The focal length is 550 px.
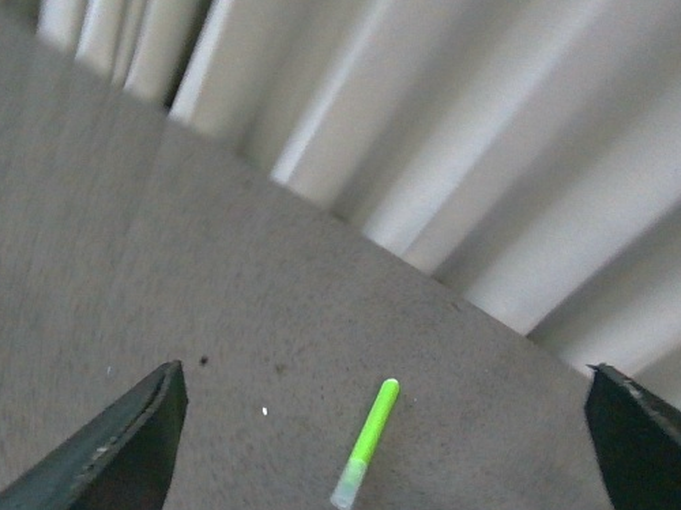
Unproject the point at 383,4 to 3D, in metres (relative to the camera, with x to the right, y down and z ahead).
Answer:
(0.040, -0.237, 0.520)

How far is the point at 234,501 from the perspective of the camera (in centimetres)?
35.4

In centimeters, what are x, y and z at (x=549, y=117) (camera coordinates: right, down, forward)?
(20.6, -13.5, 54.2)

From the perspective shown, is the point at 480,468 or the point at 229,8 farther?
the point at 229,8

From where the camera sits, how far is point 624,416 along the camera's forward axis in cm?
8.8

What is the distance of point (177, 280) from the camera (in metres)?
0.483

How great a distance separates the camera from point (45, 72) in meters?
0.624

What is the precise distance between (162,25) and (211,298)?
0.922ft

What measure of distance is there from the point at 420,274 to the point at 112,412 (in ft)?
2.003

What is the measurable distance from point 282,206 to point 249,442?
32.8cm

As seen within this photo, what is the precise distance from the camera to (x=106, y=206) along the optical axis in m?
0.515

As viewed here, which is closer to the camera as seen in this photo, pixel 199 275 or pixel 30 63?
pixel 199 275

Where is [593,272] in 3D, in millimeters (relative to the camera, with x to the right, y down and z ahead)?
(281, 20, 605)

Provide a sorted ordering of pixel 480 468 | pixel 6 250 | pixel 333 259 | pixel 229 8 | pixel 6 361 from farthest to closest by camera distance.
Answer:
pixel 333 259
pixel 229 8
pixel 480 468
pixel 6 250
pixel 6 361

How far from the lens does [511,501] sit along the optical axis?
45.9cm

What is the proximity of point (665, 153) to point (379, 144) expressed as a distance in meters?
0.281

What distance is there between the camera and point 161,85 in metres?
0.585

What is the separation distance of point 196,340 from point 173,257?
99mm

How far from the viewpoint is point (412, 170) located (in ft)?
1.969

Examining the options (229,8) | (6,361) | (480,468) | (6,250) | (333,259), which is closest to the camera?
(6,361)

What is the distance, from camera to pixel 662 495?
7.9 centimetres

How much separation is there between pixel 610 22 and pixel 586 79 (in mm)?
51

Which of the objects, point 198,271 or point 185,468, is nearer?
point 185,468
